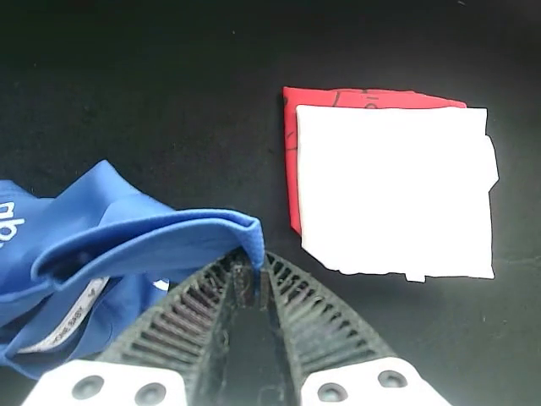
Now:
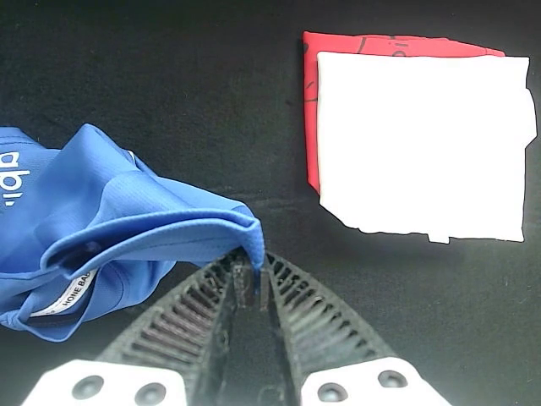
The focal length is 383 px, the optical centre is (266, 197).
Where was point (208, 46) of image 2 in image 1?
[195, 101]
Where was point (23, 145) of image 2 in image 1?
[17, 197]
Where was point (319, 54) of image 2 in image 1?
[298, 107]
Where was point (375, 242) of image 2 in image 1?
[355, 285]
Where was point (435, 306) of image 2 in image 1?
[417, 343]
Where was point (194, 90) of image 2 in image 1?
[182, 141]
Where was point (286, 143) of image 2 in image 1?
[270, 189]
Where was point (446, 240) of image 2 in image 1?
[422, 279]
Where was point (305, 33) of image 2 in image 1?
[285, 88]
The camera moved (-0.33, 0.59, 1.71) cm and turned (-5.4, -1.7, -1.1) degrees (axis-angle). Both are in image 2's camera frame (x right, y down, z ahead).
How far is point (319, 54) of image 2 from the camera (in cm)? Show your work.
In image 1: (298, 107)
Lens distortion: small
With the camera's turn undone = (298, 107) rotated by (5.4, 1.7, 1.1) degrees = (313, 68)
Shift in y = 68 - 54 = 14 px
Pixels from centre = 68 - 197 = -129 px
Depth = (focal length * move down - pixels from centre * move ahead) / shift = (383 * 0.59 - (-129) * 1.71) / 14 = (225.97 - (-220.59)) / 14 = 446.56 / 14 = 31.9 cm
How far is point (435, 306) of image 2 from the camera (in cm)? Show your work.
In image 1: (417, 343)
Lens distortion: small
With the camera's turn undone = (417, 343) rotated by (5.4, 1.7, 1.1) degrees = (423, 307)
Shift in x = 423 - 435 = -12 px
Pixels from centre = 423 - 266 = 157 px
Depth = (focal length * move right - pixels from centre * move ahead) / shift = (383 * (-0.33) - 157 * 1.71) / (-12) = (-126.39 - 268.47) / (-12) = -394.86 / (-12) = 32.9 cm
